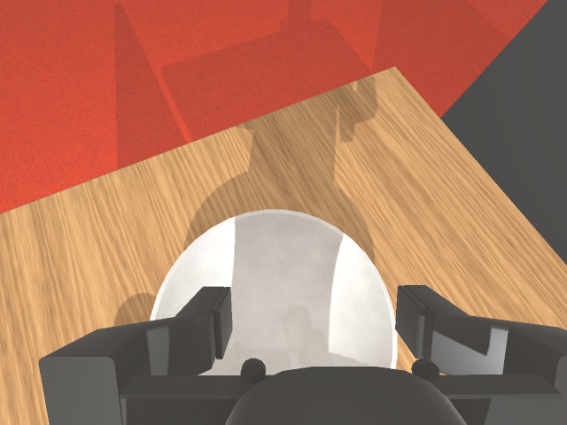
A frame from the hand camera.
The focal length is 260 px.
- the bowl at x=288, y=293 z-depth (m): 0.19
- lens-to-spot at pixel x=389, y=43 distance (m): 1.61
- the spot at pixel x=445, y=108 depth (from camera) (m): 1.45
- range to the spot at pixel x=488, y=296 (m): 0.21
